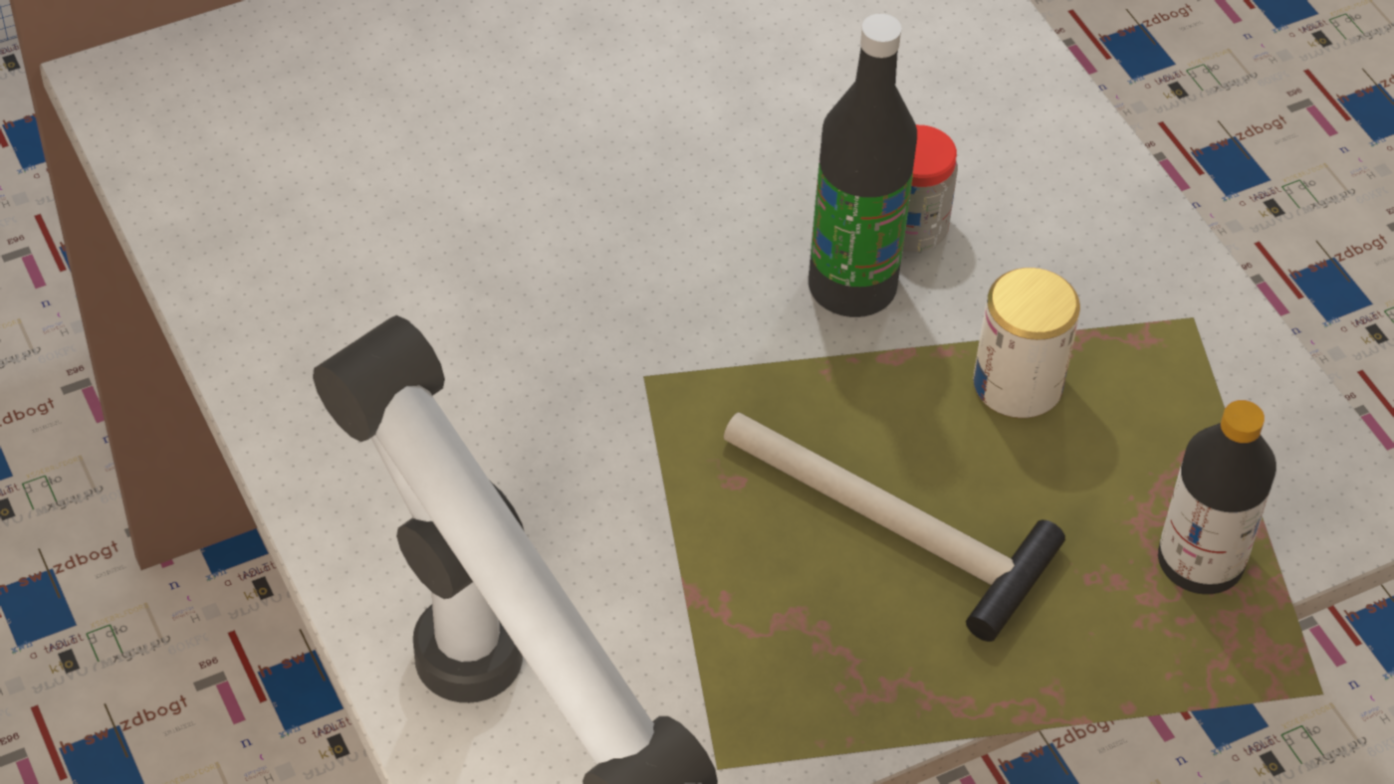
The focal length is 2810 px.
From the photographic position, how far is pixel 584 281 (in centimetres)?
236.7

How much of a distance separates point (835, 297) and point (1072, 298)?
21.3 centimetres

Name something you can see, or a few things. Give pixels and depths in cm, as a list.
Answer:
- hammer (914, 524): 219.3 cm
- bottle (863, 183): 222.0 cm

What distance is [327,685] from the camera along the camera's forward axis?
3042mm

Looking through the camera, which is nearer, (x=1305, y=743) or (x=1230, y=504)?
(x=1230, y=504)

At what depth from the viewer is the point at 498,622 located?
2091mm

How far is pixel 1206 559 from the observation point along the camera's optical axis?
2.152 meters

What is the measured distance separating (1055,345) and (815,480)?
21.7 cm

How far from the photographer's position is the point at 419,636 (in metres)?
2.103

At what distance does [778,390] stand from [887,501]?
0.508 ft

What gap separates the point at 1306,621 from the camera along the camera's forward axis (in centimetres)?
313.0

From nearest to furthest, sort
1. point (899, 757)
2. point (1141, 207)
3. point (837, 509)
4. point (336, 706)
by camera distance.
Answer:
1. point (899, 757)
2. point (837, 509)
3. point (1141, 207)
4. point (336, 706)

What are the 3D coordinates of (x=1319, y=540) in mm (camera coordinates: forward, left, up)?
(2224, -493, -118)

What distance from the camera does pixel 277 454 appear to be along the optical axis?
2.246m

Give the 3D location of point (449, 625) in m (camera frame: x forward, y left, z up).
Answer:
(2.057, 0.181, -0.171)

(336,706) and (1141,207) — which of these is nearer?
(1141,207)

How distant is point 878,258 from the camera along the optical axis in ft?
7.529

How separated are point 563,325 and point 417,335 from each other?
15.78 inches
